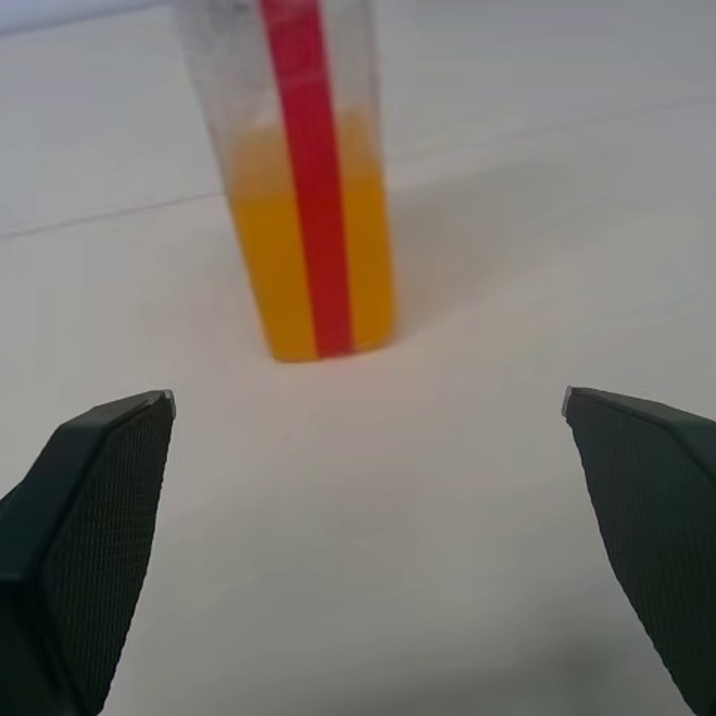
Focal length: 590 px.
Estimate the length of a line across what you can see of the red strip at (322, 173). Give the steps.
Actual size ≈ 1.2 cm
Edges: (294, 178), (339, 171)
Size in the image = √((339 - 294)² + (178 - 171)²) = 46 px
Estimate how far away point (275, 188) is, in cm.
15.1
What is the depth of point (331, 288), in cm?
17.3
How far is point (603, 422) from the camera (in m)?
0.09
